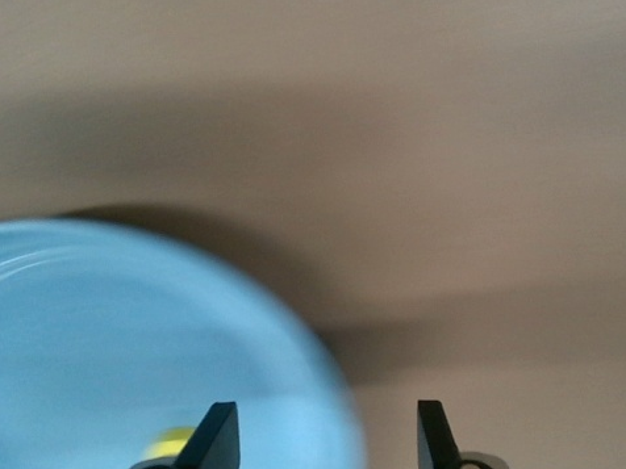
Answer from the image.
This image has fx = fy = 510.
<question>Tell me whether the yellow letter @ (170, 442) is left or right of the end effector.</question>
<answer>left</answer>
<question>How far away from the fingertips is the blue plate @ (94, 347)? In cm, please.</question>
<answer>10.1 cm</answer>
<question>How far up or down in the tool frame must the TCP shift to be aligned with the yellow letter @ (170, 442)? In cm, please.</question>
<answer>down 2.9 cm</answer>
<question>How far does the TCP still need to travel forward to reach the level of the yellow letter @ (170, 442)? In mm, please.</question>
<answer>46 mm</answer>
